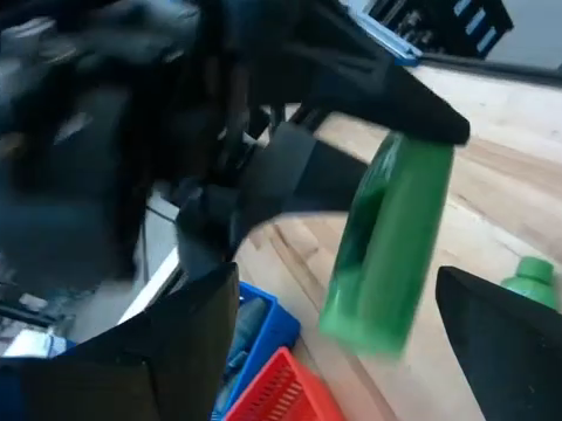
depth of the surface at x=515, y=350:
7.0cm
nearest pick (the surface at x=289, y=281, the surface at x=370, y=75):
the surface at x=370, y=75
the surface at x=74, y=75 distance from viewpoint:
10.3cm
